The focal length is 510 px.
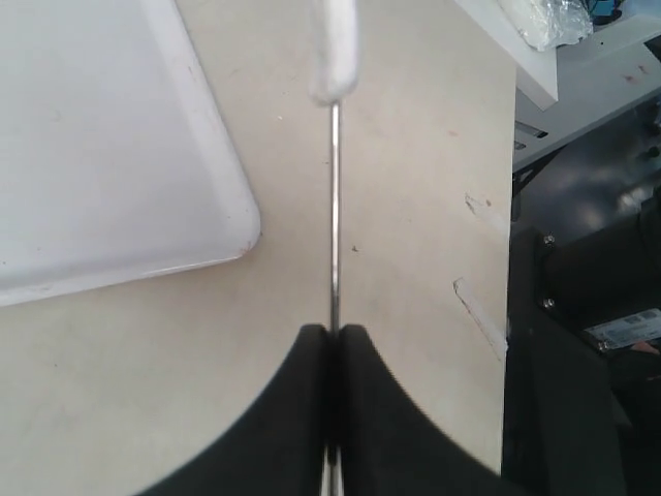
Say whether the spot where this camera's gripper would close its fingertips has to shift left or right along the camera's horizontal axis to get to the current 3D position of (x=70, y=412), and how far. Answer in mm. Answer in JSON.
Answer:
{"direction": "left", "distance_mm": 110}

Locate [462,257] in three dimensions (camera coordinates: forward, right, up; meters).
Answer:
(0.423, 0.110, -0.027)

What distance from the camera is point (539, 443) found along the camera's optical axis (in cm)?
36.3

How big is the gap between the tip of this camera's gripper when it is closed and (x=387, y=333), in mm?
224

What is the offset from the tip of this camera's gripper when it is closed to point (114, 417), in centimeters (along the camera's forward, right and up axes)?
(10.5, -9.6, -5.3)

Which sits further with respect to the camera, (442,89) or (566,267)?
(442,89)

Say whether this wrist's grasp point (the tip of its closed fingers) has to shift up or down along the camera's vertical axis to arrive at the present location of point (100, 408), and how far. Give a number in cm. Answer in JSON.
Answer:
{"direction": "down", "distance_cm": 4.8}

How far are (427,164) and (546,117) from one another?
1.187 metres

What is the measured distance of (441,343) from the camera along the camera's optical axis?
1.187ft

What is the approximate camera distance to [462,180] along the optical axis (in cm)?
48.0

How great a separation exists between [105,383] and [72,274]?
0.174 ft

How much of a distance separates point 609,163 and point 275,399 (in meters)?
3.561

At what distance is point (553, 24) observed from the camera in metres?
0.734

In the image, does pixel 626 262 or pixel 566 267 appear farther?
pixel 566 267

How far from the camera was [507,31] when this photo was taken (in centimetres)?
72.7

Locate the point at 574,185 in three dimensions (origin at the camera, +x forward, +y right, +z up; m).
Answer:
(2.732, 1.309, 0.210)

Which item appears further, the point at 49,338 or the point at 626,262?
the point at 626,262

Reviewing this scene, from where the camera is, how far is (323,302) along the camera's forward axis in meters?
0.319

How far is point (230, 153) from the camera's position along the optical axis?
0.324m

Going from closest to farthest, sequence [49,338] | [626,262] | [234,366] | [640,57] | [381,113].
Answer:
[49,338]
[234,366]
[626,262]
[381,113]
[640,57]

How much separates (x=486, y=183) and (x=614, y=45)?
108.5 centimetres

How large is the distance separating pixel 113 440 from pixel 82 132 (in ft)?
0.523

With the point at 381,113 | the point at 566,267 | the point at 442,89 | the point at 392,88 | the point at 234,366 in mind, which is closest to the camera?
the point at 234,366

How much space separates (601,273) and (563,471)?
0.147 metres

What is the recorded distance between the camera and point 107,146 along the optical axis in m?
0.283

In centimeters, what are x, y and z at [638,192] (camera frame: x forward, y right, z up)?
(322.1, 194.1, 20.1)

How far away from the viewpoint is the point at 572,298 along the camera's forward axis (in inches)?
16.12
